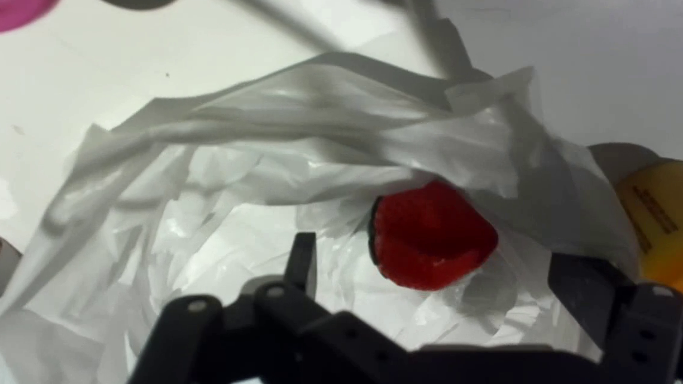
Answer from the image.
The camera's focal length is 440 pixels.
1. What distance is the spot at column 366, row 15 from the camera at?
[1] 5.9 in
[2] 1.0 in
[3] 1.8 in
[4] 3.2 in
1
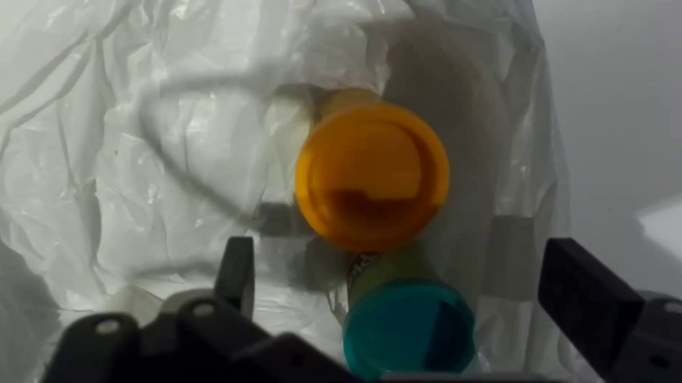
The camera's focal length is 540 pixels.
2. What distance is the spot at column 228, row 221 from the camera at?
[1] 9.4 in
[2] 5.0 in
1
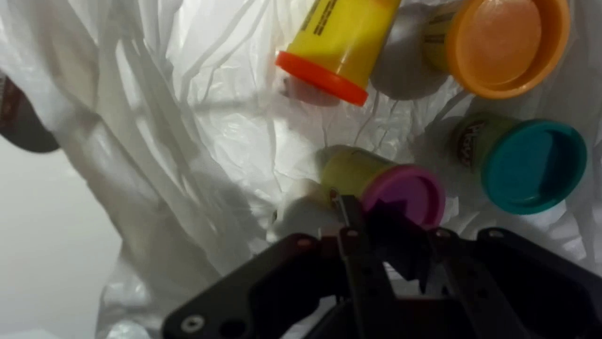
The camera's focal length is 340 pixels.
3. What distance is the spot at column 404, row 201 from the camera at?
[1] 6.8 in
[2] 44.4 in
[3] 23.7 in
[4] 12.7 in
1
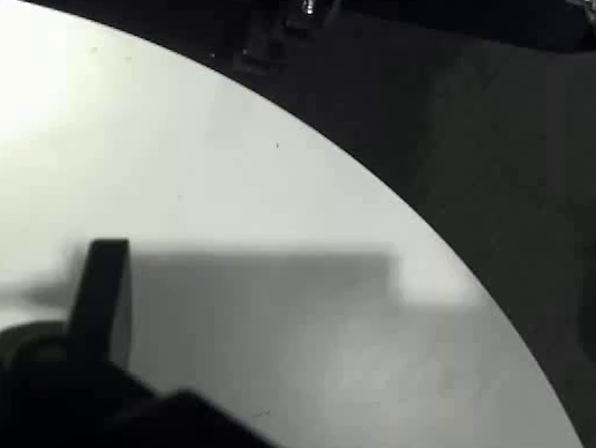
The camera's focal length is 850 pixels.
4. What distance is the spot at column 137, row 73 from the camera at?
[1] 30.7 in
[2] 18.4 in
2
